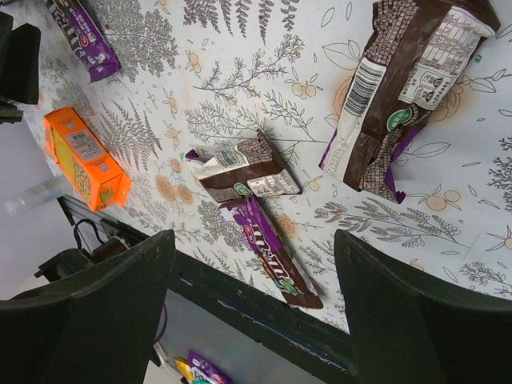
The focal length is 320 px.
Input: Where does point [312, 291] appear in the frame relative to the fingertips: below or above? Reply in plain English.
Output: In the frame, point [312, 291] is below the fingertips.
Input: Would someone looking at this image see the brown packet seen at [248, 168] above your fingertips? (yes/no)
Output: Yes.
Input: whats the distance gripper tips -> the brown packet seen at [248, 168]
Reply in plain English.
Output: Estimated at 0.126 m.
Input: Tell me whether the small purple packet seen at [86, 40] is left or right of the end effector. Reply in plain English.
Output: Left, no doubt.
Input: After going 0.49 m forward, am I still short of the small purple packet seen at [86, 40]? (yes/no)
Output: No.
